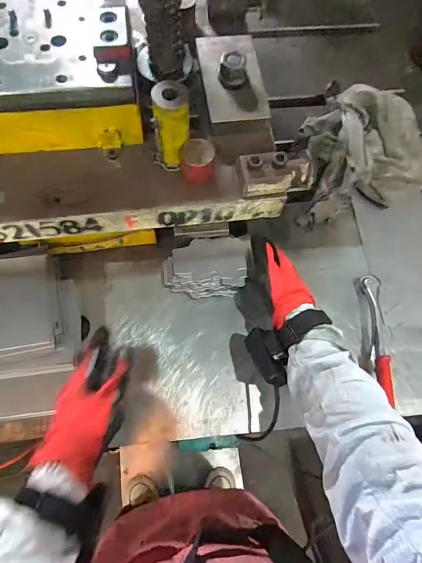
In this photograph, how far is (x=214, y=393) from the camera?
50.2 centimetres

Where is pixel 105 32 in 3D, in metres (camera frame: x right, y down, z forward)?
(-0.118, -0.279, 0.408)

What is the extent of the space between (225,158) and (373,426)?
36.0 cm

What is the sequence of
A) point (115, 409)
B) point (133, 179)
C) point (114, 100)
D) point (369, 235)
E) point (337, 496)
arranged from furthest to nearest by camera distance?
point (369, 235)
point (133, 179)
point (114, 100)
point (115, 409)
point (337, 496)

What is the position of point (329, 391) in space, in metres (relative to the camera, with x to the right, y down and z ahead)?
(0.118, 0.109, 0.360)

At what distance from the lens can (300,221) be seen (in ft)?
1.935

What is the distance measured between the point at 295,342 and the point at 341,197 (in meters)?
0.313

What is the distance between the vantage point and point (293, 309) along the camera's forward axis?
427 millimetres

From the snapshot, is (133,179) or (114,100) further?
(133,179)

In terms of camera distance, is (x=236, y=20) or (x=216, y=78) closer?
(x=216, y=78)

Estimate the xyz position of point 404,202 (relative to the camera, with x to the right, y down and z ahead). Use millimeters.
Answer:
(323, -131, 607)

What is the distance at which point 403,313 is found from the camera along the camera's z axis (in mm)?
548

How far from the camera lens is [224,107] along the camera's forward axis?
1.559 feet

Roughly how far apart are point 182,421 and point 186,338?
0.112 m

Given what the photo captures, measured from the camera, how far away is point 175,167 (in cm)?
46.8

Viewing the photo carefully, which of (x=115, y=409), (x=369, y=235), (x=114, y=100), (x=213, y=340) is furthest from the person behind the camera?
(x=369, y=235)

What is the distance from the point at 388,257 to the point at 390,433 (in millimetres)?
333

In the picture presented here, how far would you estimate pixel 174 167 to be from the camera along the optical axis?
46.9 centimetres

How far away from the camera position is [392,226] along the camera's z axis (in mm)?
600

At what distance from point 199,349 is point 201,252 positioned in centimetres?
13.8

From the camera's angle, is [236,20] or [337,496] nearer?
[337,496]

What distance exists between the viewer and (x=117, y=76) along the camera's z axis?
1.314 ft
